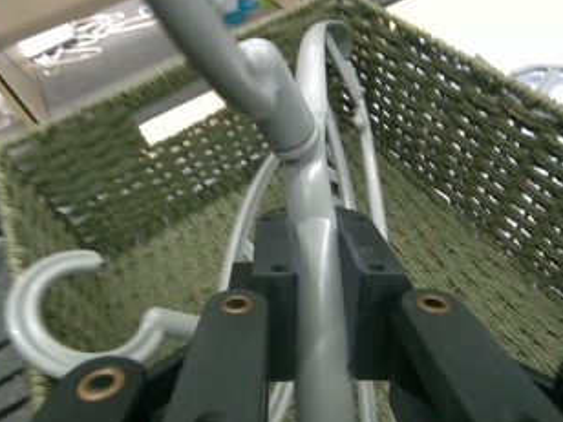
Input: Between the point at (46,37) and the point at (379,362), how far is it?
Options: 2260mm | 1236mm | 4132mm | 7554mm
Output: 2260mm
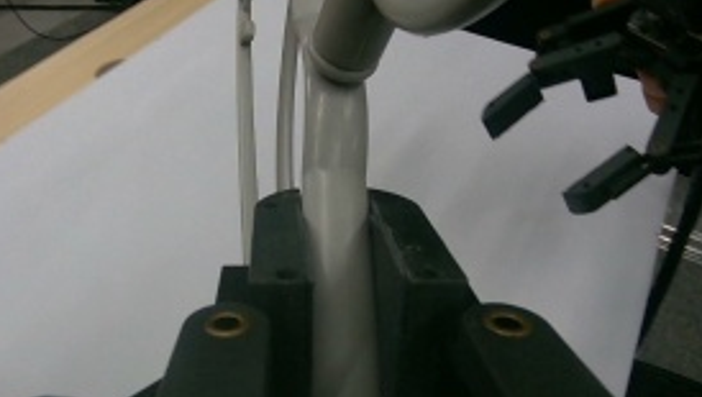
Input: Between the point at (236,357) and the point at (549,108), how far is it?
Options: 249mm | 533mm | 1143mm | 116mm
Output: 533mm
